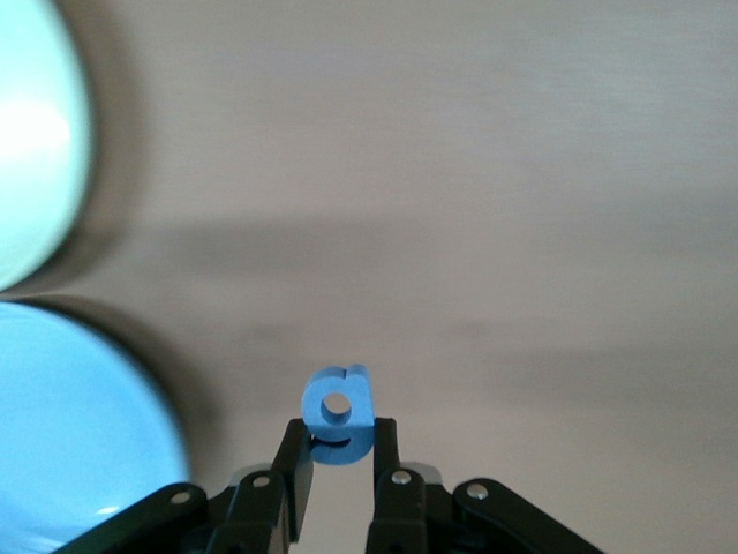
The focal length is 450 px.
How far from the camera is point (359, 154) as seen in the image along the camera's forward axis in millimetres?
224

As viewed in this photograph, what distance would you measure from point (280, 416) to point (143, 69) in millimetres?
199

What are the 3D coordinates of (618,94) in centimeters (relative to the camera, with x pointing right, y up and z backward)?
(11.6, 8.7, -20.7)

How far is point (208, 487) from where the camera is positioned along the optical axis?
278 mm

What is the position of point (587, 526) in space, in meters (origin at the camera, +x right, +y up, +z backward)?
(0.130, -0.149, -0.265)

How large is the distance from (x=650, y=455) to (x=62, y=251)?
35.2 centimetres

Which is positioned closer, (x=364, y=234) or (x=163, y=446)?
(x=364, y=234)

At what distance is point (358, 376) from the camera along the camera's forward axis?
0.152 m

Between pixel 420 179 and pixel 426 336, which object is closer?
pixel 420 179

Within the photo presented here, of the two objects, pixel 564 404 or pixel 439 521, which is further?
pixel 564 404

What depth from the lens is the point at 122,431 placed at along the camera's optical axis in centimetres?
26.6

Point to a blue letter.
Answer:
(337, 410)

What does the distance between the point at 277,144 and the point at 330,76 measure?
0.042 metres

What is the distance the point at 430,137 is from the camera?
21.9cm

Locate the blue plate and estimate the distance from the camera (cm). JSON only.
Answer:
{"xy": [69, 438], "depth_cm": 27.4}

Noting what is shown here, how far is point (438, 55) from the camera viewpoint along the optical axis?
0.689ft

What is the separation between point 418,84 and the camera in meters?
0.214

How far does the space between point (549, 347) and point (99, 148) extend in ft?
0.864

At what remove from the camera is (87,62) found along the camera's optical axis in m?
0.226
